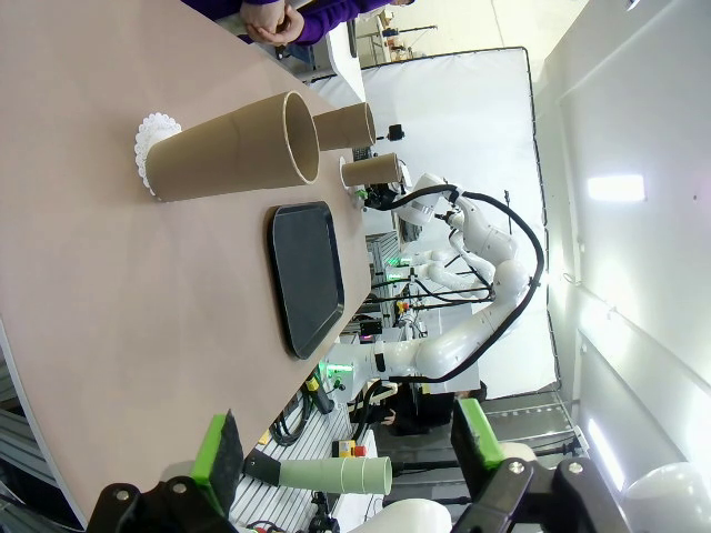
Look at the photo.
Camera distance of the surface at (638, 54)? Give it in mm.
2189 mm from the camera.
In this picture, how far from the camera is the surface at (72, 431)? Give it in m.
I'd estimate 0.238 m.
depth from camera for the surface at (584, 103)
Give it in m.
3.251 m.
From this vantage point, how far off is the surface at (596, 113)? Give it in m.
Maybe 3.074 m.
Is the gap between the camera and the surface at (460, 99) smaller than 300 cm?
no
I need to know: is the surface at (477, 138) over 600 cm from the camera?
no
